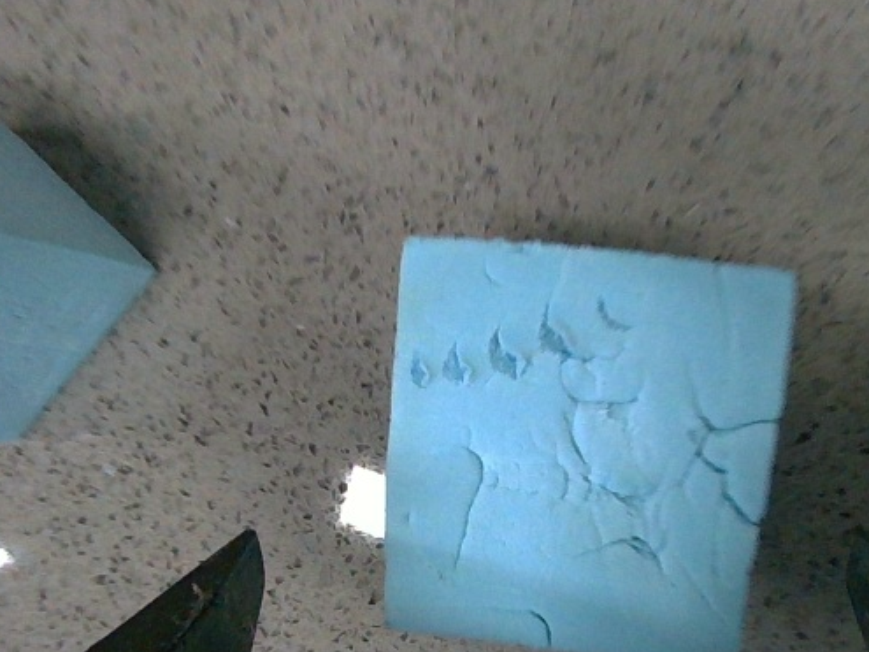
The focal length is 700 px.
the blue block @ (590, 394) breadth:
5.5 cm
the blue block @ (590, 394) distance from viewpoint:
10.1 cm
